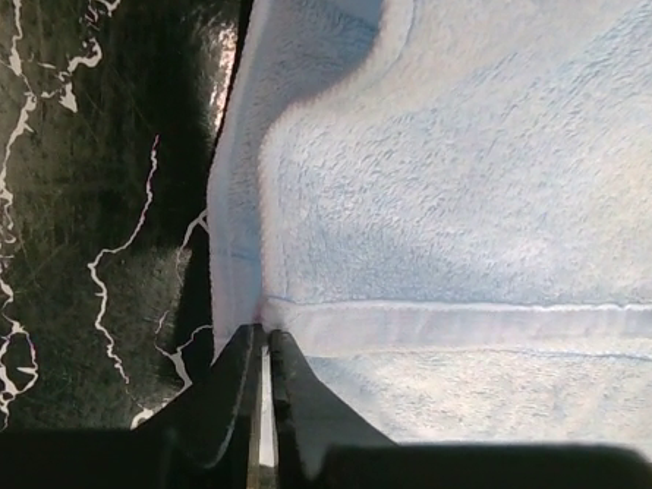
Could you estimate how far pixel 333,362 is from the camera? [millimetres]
194 mm
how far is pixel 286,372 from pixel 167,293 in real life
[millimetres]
74 mm
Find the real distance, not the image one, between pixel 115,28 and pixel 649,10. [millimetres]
142 mm
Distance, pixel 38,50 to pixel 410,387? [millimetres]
162 mm
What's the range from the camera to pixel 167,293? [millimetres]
168 mm
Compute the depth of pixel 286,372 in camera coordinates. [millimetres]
107 mm
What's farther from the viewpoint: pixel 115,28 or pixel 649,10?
pixel 649,10
